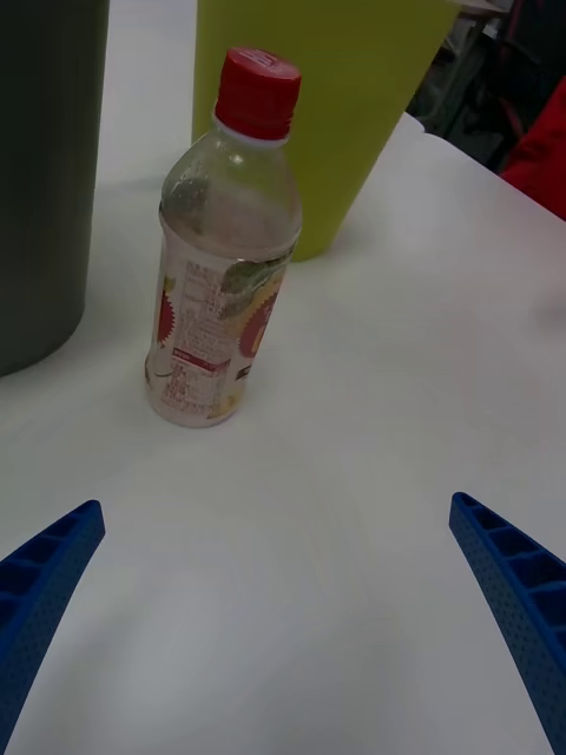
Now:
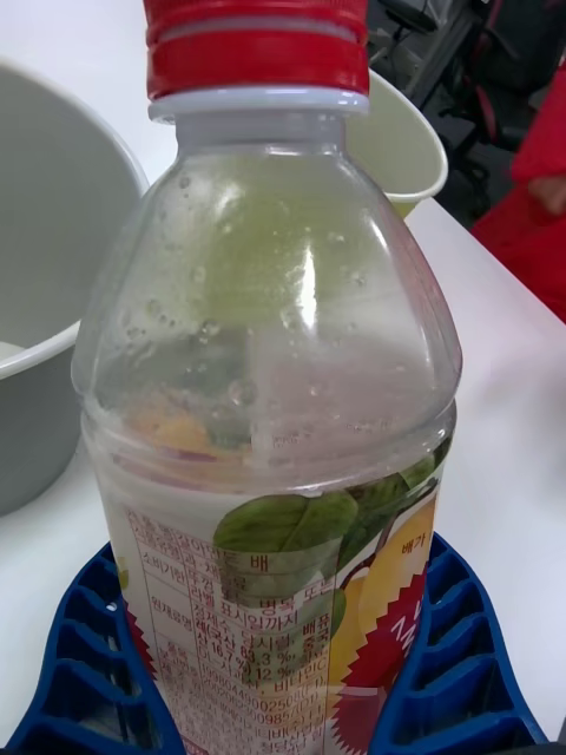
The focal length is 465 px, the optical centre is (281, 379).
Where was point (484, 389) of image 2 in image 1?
[545, 309]
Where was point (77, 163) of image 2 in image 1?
out of view
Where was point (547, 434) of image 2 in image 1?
out of view
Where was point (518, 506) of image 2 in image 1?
out of view
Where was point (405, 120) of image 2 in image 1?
out of view
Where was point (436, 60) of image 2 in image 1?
[458, 83]
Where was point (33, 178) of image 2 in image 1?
out of view
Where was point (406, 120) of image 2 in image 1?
out of view
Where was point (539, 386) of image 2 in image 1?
out of view
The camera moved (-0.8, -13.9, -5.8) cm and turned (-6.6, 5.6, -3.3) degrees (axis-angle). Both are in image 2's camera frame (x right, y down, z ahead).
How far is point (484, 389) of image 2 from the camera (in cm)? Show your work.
Match in image 1: (545, 309)
Lens distortion: small
Without the rotation = (545, 309) rotated by (6.6, -5.6, 3.3) degrees = (498, 272)
Parallax in y = 272 - 389 = -117 px
Pixels from centre = 272 - 379 = -107 px
Depth = (focal length * move down - pixels from centre * move ahead) / parallax = (465 * (-13.9) - (-107) * (-5.8)) / (-117) = (-6463.5 - 620.6) / (-117) = -7084.1 / (-117) = 60.5 cm
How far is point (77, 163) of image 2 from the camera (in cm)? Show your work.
Match in image 1: out of view, so can't triangulate
Depth ~ 25.9 cm
